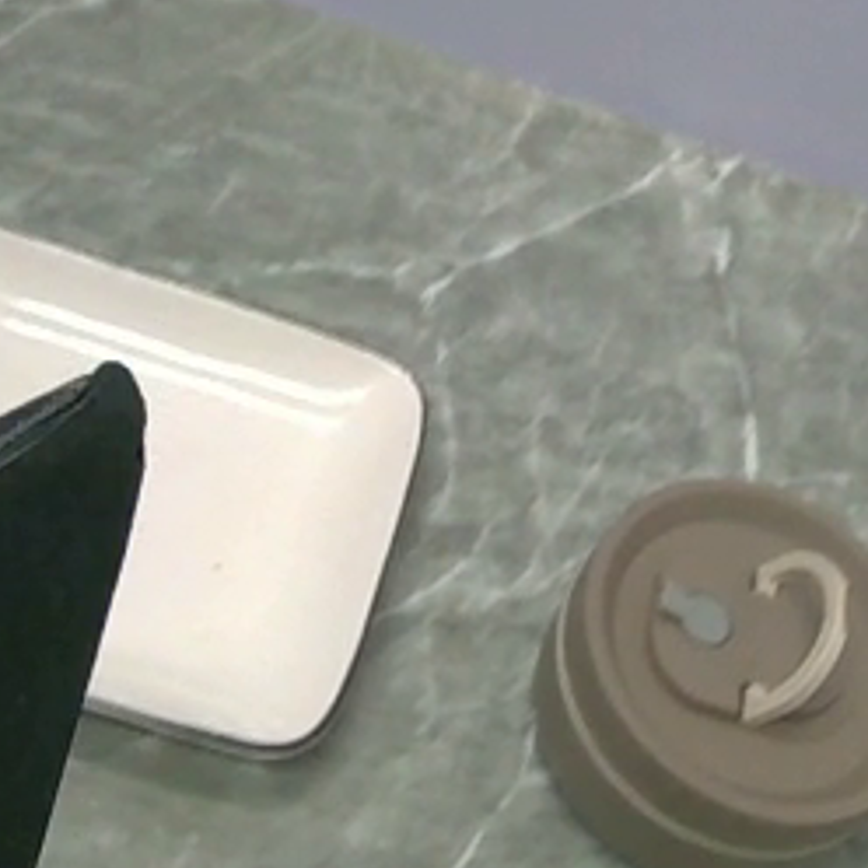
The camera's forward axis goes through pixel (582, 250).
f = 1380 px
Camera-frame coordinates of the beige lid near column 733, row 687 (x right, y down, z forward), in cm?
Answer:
(4.4, 12.9, 40.5)
